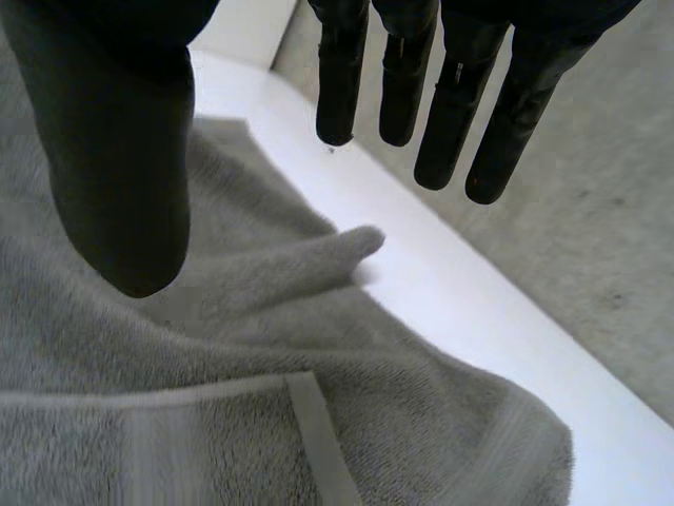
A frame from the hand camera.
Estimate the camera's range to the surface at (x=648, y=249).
49.1cm

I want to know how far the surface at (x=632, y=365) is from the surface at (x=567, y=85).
36.4cm

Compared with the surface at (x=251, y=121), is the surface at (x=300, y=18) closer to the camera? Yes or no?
no

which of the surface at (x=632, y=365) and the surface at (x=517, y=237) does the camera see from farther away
the surface at (x=517, y=237)

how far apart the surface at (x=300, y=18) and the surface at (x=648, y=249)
74.9cm

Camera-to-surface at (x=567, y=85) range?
53.8cm

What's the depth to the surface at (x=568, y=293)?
55.3cm

